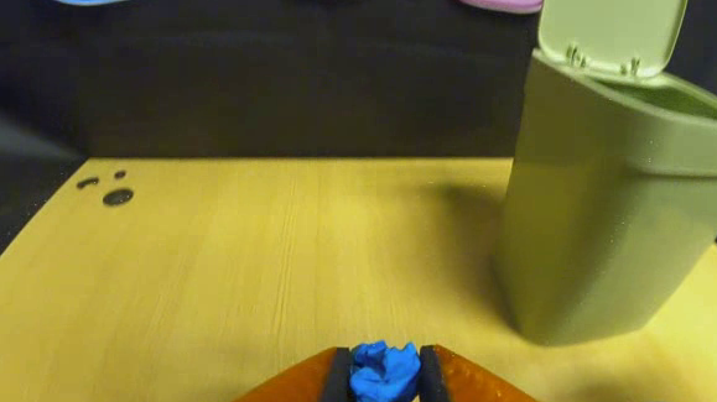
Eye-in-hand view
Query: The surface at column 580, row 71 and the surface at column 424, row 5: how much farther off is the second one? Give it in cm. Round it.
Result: 11 centimetres
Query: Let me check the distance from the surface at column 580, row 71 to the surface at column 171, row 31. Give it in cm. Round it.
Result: 50 centimetres
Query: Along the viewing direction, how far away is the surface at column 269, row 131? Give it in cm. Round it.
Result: 59 centimetres
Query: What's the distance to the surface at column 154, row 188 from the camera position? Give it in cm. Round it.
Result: 58 centimetres
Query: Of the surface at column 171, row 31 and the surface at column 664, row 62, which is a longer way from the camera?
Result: the surface at column 171, row 31
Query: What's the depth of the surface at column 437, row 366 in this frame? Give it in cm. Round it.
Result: 12 centimetres
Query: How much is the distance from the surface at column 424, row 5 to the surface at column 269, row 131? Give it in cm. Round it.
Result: 31 centimetres
